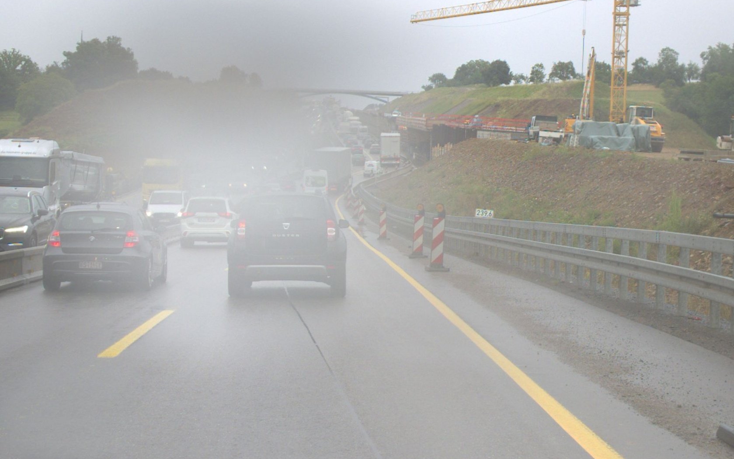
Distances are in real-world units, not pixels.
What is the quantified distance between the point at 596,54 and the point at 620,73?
0.19 m

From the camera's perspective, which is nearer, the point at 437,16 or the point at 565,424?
the point at 565,424

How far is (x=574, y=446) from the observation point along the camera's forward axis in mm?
9248

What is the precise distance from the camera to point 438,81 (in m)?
41.1

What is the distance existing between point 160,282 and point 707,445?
15342 mm

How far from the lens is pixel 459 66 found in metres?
33.0

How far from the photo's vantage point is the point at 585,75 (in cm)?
935

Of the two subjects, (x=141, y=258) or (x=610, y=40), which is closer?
(x=610, y=40)

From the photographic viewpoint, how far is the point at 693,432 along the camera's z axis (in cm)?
928

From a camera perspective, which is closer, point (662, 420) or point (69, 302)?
point (662, 420)

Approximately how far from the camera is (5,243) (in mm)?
26192

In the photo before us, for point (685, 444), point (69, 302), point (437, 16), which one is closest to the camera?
point (685, 444)

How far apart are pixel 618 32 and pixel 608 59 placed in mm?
194

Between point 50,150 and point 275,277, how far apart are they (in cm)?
3147

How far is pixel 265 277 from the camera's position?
21969 millimetres

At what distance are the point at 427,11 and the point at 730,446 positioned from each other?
32.5 meters

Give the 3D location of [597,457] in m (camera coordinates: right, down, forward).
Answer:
(1.40, 1.37, 9.11)

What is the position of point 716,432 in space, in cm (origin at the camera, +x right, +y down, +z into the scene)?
(213, 123, 916)

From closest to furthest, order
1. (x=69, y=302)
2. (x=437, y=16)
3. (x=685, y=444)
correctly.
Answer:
(x=685, y=444) → (x=69, y=302) → (x=437, y=16)

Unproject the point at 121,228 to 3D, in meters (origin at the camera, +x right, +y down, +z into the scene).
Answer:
(-3.82, -0.02, 23.20)

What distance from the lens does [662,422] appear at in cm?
924

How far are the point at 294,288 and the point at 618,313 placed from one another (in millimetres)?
12817

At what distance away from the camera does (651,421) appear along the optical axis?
9.25 m
